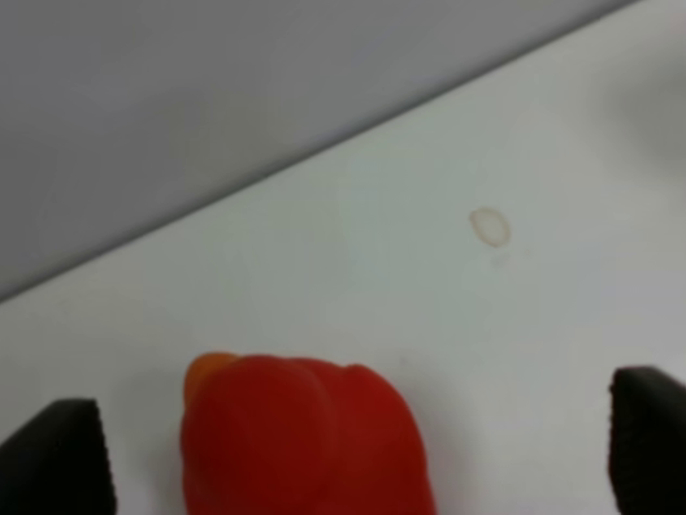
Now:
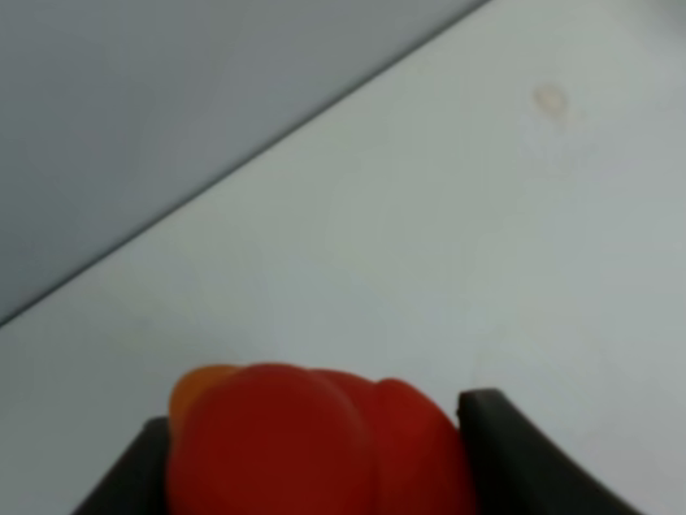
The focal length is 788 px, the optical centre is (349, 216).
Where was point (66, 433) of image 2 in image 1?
out of view
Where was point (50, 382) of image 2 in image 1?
out of view
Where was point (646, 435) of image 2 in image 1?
out of view
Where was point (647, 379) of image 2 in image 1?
out of view
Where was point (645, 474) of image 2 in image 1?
out of view
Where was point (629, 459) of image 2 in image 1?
out of view
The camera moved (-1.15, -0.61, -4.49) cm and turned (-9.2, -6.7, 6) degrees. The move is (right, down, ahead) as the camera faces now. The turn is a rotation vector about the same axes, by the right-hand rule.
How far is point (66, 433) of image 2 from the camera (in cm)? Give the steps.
Same point in image 1: out of view, so can't triangulate
Estimated depth ≈ 19.9 cm
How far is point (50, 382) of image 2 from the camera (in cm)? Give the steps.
Same point in image 1: out of view, so can't triangulate
Estimated depth ≈ 20.3 cm
